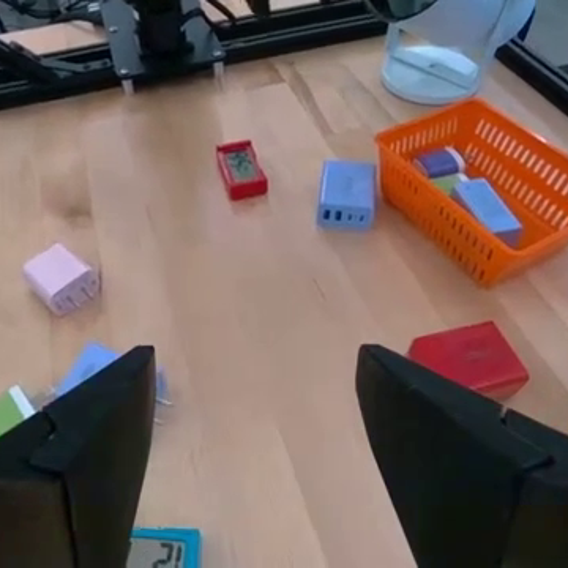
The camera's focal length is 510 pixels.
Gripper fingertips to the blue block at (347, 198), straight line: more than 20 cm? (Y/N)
Y

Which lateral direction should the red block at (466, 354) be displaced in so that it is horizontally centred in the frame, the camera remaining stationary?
Left

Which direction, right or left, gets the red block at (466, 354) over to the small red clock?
Left

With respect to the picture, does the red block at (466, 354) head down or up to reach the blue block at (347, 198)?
Up

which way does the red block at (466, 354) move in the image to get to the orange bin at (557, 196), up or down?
Up

